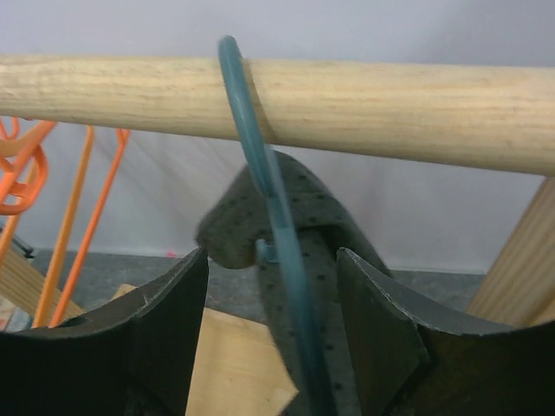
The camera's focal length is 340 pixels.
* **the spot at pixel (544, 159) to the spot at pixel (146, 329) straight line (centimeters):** 11
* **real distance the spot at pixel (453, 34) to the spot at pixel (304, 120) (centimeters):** 35
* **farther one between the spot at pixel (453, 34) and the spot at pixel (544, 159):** spot at pixel (453, 34)
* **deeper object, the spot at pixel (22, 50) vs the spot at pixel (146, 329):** spot at pixel (22, 50)
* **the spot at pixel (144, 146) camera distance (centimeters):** 55
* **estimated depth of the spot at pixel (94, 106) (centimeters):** 13
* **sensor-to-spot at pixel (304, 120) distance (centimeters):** 10
